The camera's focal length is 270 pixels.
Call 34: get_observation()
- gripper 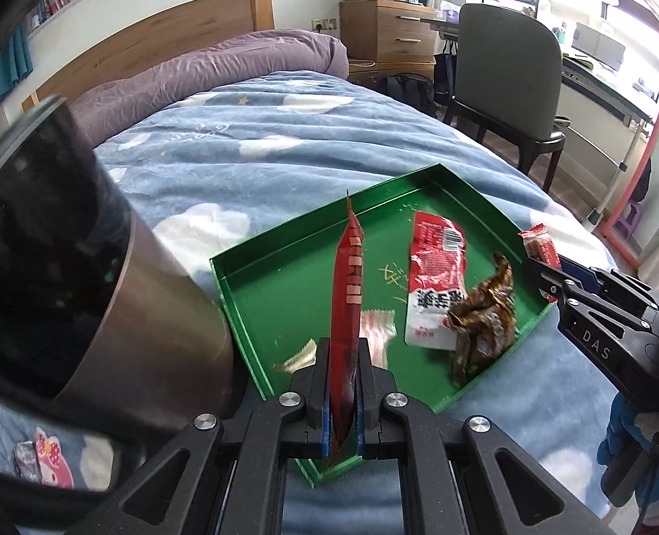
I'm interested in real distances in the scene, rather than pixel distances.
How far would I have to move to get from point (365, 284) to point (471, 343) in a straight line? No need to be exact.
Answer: ~113 millimeters
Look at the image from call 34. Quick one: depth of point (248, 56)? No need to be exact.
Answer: ~753 millimeters
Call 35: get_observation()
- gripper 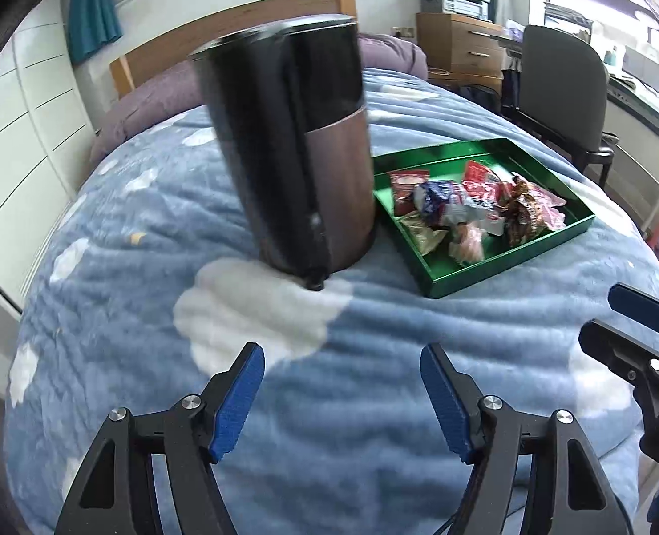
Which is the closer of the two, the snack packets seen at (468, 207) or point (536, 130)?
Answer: the snack packets seen at (468, 207)
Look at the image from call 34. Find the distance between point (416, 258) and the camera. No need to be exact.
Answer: ~259 millimeters
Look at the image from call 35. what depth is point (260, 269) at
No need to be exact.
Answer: ~282 millimeters
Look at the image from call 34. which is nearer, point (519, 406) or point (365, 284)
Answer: point (519, 406)
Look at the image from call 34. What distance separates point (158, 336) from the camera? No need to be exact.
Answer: ~113 millimeters
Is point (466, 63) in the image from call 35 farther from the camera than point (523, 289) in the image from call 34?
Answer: yes
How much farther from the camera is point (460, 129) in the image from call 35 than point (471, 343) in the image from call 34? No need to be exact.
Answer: 256 millimeters
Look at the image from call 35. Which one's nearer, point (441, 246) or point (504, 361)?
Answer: point (504, 361)
